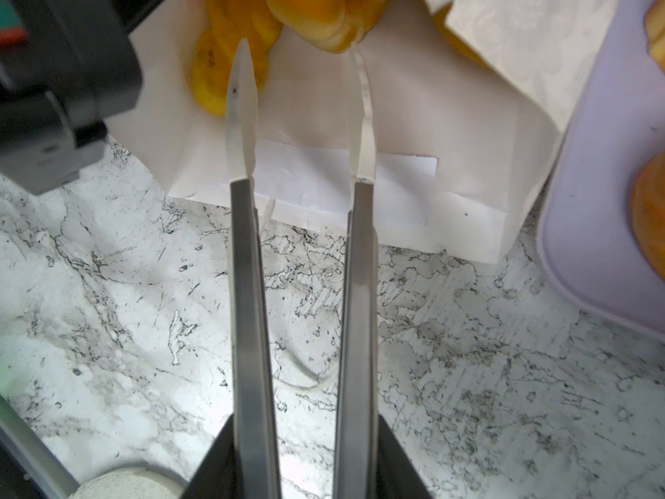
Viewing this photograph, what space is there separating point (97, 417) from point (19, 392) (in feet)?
0.213

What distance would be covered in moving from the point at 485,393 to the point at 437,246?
3.06 inches

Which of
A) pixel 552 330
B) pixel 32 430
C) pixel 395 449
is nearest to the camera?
pixel 395 449

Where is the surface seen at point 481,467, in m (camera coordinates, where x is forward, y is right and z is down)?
(0.176, 0.075, 0.104)

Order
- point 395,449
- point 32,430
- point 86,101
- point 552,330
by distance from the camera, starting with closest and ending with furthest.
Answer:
point 86,101
point 395,449
point 552,330
point 32,430

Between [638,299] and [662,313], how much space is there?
1.2 cm

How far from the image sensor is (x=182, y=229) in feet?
0.732

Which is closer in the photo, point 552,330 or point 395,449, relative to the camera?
point 395,449

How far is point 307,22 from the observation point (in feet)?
0.548

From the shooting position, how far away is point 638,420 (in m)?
0.173

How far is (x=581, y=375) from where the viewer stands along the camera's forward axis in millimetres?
179

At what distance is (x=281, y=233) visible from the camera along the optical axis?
0.214 metres

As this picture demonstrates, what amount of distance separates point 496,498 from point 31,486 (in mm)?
271

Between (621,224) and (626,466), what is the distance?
0.367ft

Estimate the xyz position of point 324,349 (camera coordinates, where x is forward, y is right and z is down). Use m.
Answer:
(0.196, -0.006, 0.055)

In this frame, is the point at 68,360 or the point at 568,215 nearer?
the point at 568,215

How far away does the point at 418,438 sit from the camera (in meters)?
0.181

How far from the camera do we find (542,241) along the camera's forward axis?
0.191 metres

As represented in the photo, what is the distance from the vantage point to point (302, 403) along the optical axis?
0.191 m

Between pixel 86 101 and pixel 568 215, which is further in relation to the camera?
pixel 568 215

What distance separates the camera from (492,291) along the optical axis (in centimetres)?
19.2

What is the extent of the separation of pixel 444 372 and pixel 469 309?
0.035m

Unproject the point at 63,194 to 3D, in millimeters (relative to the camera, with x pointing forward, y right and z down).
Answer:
(241, -208, -40)
